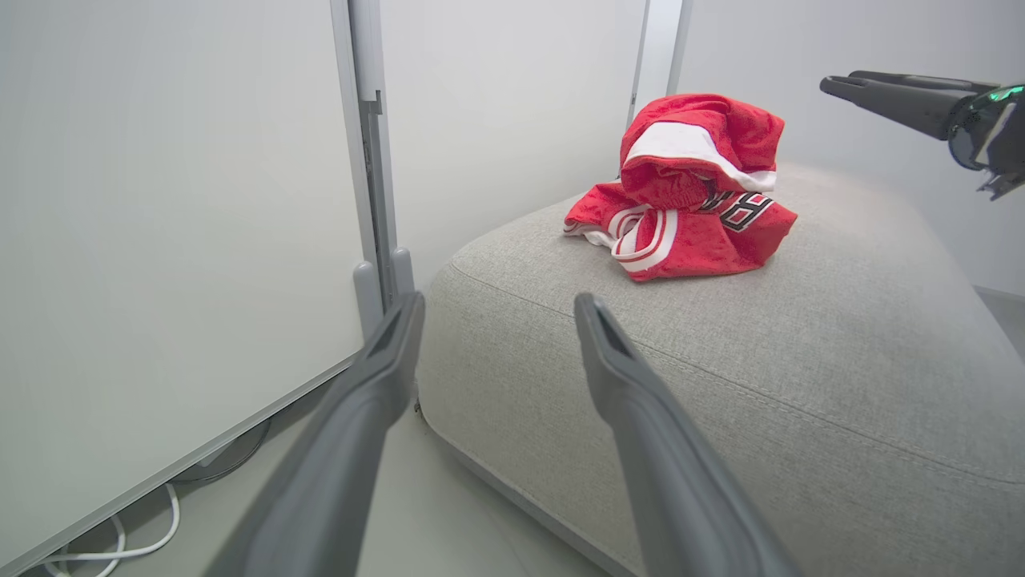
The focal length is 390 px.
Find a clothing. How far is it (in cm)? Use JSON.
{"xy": [685, 219], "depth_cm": 35.8}
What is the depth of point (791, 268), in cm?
37.2
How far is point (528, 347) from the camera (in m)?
0.367
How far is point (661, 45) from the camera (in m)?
1.161
